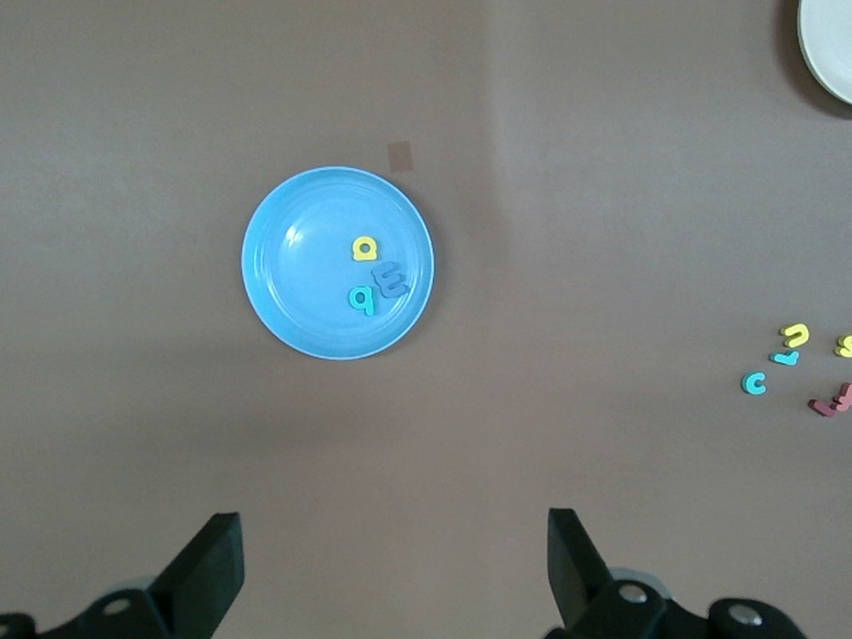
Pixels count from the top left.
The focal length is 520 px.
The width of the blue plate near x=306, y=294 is 19.8 cm.
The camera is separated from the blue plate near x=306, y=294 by 55.1 cm.
